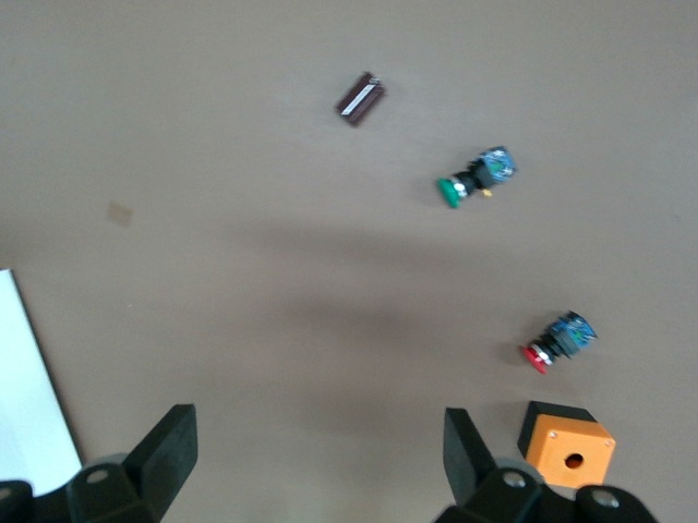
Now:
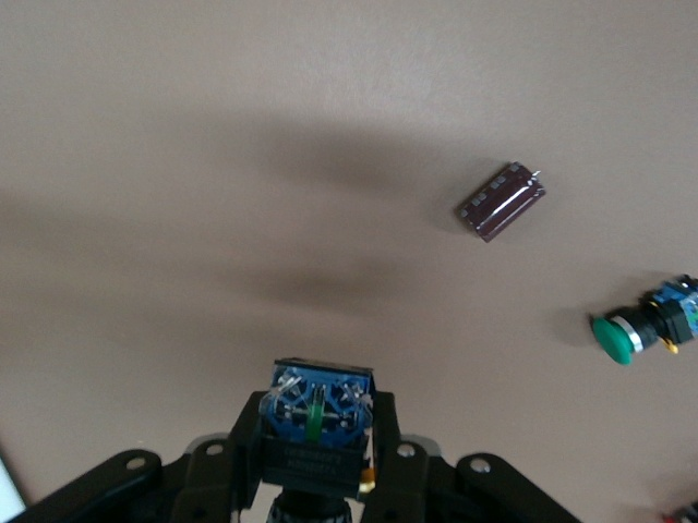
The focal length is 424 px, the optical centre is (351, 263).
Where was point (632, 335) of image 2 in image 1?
[455, 184]
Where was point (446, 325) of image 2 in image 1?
[339, 194]
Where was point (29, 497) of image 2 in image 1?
[47, 356]
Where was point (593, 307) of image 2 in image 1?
[439, 175]
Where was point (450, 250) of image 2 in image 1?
[335, 137]
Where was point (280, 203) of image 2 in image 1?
[222, 110]
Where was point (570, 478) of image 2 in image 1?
[447, 320]
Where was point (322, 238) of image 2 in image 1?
[250, 133]
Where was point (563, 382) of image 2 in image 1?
[427, 236]
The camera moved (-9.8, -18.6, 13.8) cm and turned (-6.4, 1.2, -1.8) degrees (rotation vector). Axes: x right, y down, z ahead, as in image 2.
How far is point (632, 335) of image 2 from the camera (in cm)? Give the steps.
Same point in image 1: (455, 184)
Lens distortion: small
Without the rotation = (455, 184) rotated by (6.4, -1.2, 1.8) degrees = (452, 138)
Disparity in y = 138 - 335 = -197 px
Pixels from centre = 138 - 263 = -125 px
Depth = (focal length · move down - pixels from centre · move ahead) / disparity = (424 · (-18.6) - (-125) · 13.8) / (-197) = (-7886.4 - (-1725)) / (-197) = -6161.4 / (-197) = 31.3 cm
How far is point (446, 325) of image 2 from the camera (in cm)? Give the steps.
Same point in image 1: (339, 194)
Lens distortion: small
Without the rotation = (339, 194) rotated by (6.4, -1.2, 1.8) degrees = (333, 144)
Disparity in y = 144 - 325 = -181 px
Pixels from centre = 144 - 263 = -119 px
Depth = (focal length · move down - pixels from centre · move ahead) / disparity = (424 · (-18.6) - (-119) · 13.8) / (-181) = (-7886.4 - (-1642.2)) / (-181) = -6244.2 / (-181) = 34.5 cm
